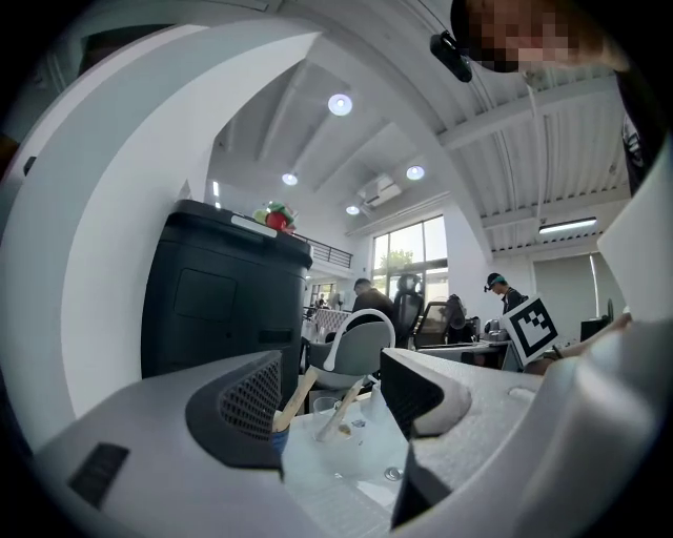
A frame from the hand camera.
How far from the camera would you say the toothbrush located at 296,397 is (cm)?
26.8 centimetres

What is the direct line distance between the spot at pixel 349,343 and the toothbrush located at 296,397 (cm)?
43.2 centimetres

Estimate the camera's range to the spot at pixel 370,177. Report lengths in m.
5.198 metres

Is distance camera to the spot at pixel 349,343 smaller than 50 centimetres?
no

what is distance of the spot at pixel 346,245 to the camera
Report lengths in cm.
752.1 centimetres

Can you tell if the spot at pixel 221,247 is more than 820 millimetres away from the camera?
no

